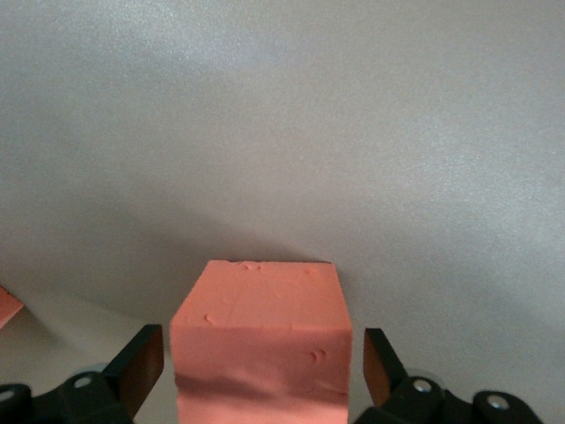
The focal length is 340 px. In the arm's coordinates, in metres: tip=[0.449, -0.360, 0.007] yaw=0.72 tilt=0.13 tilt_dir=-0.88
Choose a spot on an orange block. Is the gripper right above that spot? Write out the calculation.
Orange block: at (258, 340)
Spot straight below the gripper: (263, 345)
Offset right in the image ~ 0.002 m
Offset up in the image ~ 0.030 m
Image right, in the arm's axes = (cos(yaw), sin(yaw)) = (cos(0.72), sin(0.72)) = (0.752, 0.659)
Image up, in the arm's axes = (-sin(yaw), cos(yaw)) = (-0.659, 0.752)
Move = offset right * image right + offset up * image up = 0.002 * (0.752, 0.659) + 0.030 * (-0.659, 0.752) = (-0.018, 0.024) m
Goal = tip + move = (0.449, -0.360) + (-0.018, 0.024) = (0.431, -0.336) m
Length of the move = sqrt((-0.018)**2 + 0.024**2) = 0.030 m
Lined up (within 0.02 m)? 0.030 >= 0.02, so no
